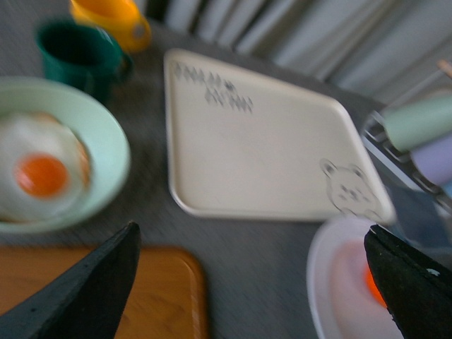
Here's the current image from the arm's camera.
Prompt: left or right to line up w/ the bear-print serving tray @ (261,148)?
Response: Right.

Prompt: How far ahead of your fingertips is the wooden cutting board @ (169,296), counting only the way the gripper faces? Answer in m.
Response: ~0.078 m.

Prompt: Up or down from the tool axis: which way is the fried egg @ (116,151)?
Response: Down.

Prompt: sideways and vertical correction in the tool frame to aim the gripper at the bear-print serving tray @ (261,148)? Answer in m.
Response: Right by 0.044 m, down by 0.105 m.

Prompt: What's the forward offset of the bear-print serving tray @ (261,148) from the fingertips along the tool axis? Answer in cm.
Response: ~29.8 cm.

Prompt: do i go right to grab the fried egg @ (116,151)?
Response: No.

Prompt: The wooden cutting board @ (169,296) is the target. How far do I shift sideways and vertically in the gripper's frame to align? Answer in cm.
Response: Left by 5.6 cm, down by 14.2 cm.

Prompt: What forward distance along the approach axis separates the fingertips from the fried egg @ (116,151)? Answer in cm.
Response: ~14.7 cm.

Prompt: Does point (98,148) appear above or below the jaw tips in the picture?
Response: Above.

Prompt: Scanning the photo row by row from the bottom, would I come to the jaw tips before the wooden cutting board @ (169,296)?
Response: No.

